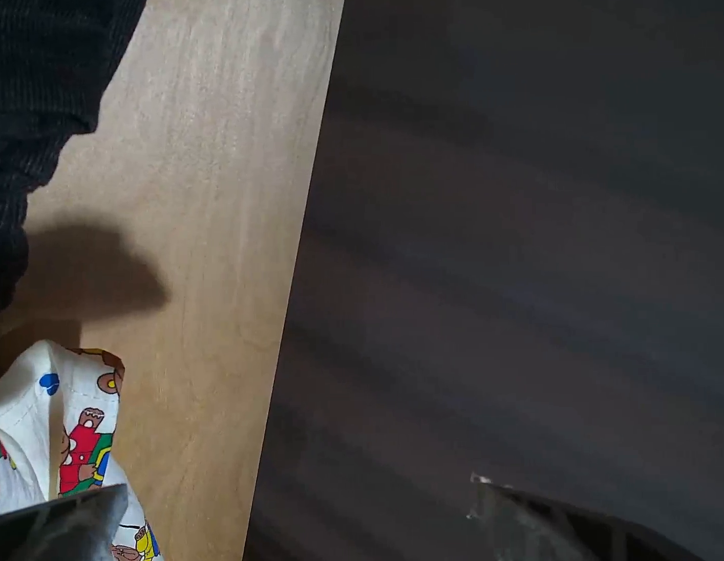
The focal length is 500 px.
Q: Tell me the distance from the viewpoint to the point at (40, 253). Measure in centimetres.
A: 16.3 cm.
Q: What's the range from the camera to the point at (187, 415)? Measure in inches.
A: 10.3 in.
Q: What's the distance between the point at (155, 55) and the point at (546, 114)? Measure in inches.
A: 24.5 in.
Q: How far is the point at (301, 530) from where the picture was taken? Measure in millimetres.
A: 1121 mm.
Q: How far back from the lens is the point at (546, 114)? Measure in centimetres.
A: 69.0 cm.
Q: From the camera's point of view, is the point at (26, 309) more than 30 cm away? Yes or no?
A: No.
